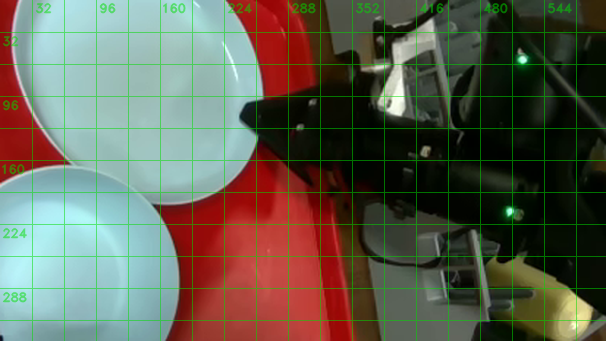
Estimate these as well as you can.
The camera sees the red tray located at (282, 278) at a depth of 37.9 cm.
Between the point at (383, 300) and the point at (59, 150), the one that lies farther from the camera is the point at (383, 300).
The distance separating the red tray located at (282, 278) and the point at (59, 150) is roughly 19.6 cm.
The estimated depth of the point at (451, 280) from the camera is 42.0 cm.
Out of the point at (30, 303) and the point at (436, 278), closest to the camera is the point at (30, 303).
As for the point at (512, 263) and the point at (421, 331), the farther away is the point at (512, 263).
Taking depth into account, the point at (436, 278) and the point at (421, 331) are 5.0 cm apart.
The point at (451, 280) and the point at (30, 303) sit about 32.7 cm from each other.
